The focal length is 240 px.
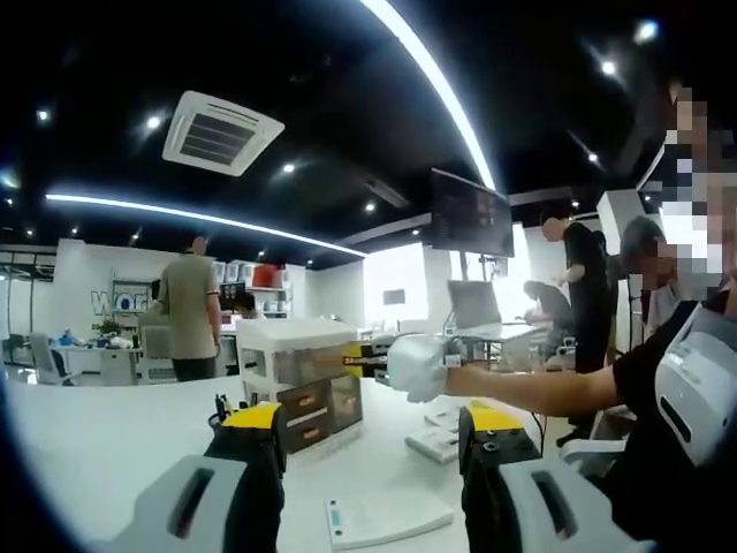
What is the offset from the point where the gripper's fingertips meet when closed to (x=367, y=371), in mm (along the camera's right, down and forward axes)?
(-5, 81, 265)

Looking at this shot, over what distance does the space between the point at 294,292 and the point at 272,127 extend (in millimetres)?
4706

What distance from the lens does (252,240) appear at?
4.72 meters

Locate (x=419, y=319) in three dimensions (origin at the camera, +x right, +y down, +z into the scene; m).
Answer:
(1.022, 0.596, 5.208)

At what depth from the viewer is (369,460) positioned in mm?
351

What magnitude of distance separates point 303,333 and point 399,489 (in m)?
0.31

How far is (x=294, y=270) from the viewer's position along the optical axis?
594.7cm

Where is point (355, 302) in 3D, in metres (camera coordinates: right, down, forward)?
(-0.414, 0.241, 5.765)

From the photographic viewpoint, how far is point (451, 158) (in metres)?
2.73

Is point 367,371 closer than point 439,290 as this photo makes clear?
Yes

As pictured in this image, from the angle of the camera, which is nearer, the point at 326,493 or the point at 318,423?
the point at 326,493

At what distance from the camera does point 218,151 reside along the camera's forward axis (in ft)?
5.06

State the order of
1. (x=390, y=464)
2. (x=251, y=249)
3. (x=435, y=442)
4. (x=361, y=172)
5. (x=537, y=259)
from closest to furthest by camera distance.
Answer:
(x=390, y=464) < (x=435, y=442) < (x=361, y=172) < (x=537, y=259) < (x=251, y=249)

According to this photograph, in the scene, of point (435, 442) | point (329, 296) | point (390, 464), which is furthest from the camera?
point (329, 296)

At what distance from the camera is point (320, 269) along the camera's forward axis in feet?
20.25

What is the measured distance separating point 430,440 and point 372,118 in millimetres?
2626

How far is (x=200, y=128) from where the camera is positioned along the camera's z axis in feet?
3.93

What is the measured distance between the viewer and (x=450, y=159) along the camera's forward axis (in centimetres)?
276.5

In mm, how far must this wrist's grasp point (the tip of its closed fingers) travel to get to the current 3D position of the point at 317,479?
302

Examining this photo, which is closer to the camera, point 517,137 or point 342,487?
point 342,487

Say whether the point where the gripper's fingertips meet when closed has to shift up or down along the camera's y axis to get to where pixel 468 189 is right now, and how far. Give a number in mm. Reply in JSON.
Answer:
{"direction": "up", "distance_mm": 522}

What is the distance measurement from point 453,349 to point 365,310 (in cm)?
539.2

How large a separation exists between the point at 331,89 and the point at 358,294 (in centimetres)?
459.1

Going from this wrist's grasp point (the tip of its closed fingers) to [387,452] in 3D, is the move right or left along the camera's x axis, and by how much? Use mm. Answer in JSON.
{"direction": "right", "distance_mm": 30}

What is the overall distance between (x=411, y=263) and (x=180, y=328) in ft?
16.00

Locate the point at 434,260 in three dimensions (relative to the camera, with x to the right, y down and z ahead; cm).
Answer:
(137.3, -69.3, 524.8)

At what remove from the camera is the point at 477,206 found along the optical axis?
1012 millimetres
